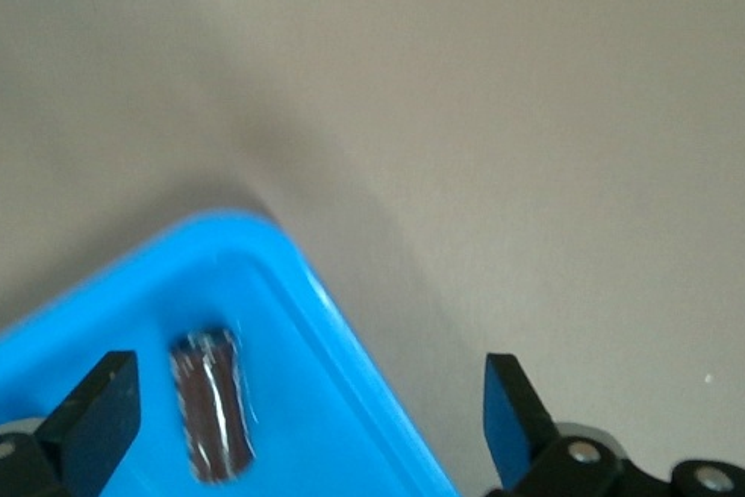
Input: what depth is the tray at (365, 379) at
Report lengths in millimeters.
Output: 251 mm
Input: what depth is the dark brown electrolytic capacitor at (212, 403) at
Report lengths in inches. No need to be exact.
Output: 10 in
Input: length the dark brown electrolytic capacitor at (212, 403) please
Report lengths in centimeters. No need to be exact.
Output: 6 cm
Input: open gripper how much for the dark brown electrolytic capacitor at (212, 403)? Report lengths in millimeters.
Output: 25 mm
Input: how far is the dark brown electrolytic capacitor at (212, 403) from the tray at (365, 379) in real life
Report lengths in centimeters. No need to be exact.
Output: 6 cm
